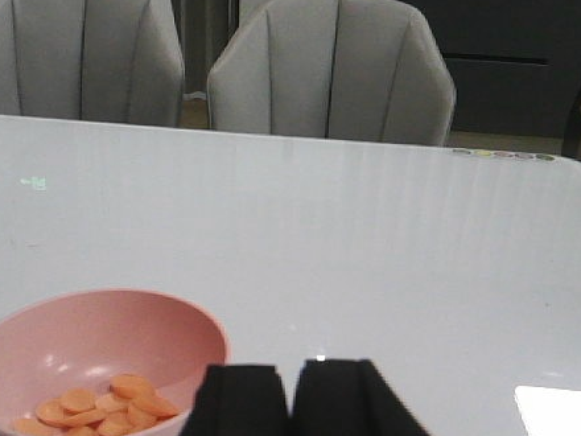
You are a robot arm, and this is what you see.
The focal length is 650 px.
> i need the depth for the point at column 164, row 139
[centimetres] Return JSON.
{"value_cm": 87.2}
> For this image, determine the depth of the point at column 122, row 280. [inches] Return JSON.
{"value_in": 20.7}
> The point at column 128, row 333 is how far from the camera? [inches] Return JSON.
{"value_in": 15.8}
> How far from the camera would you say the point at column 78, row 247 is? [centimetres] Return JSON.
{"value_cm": 57.3}
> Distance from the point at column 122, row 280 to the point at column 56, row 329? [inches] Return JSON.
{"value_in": 5.6}
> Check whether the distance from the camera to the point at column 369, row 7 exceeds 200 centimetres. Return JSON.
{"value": false}
